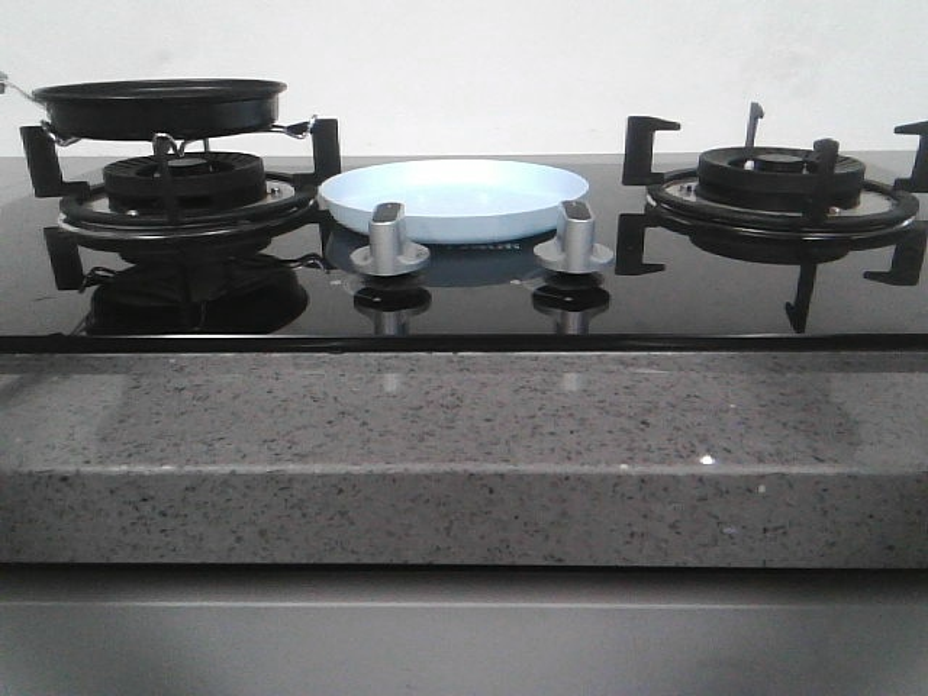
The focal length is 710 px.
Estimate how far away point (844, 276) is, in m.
0.825
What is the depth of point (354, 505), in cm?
23.8
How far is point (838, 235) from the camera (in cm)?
43.8
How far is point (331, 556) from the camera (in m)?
0.246
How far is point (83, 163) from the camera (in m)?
0.796
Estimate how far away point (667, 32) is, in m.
0.739
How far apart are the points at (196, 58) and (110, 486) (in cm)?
65.2
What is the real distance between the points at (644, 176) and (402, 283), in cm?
25.0
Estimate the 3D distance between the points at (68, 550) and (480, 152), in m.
0.627
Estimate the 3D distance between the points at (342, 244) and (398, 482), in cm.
25.8
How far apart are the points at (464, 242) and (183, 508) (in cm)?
23.7
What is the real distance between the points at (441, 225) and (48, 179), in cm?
30.1
